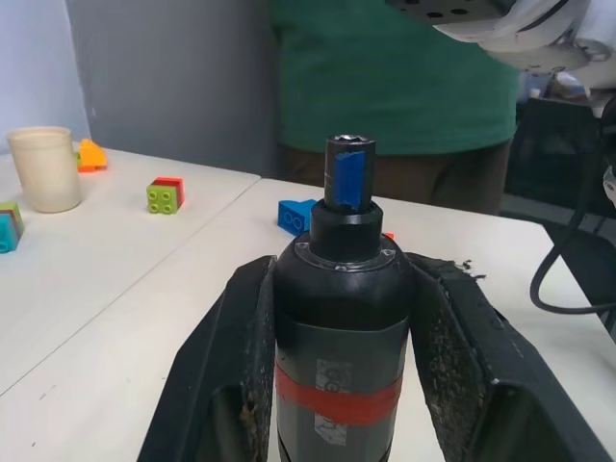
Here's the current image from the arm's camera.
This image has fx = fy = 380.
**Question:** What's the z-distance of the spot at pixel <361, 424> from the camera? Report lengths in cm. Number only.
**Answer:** 8.9

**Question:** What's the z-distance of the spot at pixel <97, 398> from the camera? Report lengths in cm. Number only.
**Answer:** 22.5

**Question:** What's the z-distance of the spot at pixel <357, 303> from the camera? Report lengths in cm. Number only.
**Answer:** 7.6

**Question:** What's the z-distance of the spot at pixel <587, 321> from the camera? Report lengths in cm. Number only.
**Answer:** 32.0

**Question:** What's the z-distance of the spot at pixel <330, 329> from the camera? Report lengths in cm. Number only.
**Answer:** 7.8

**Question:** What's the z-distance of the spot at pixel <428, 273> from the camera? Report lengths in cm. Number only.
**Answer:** 8.0

